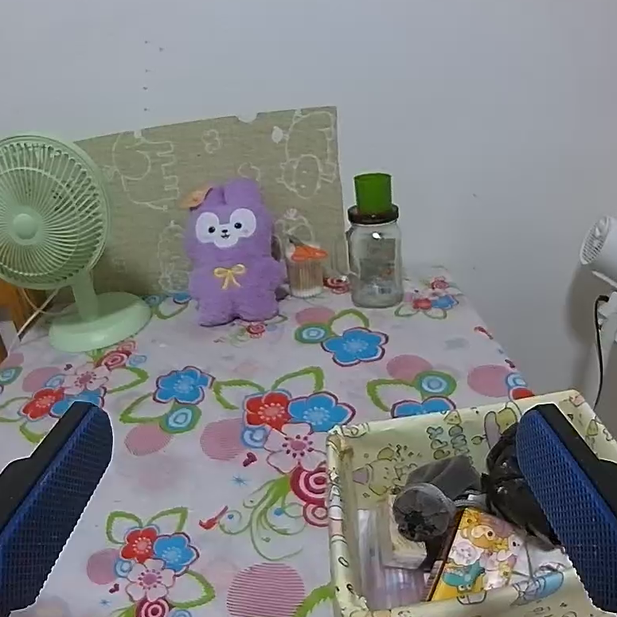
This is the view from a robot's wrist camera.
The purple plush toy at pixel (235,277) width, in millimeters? about 125 millimeters
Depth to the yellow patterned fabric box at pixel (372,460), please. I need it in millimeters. about 336 millimeters
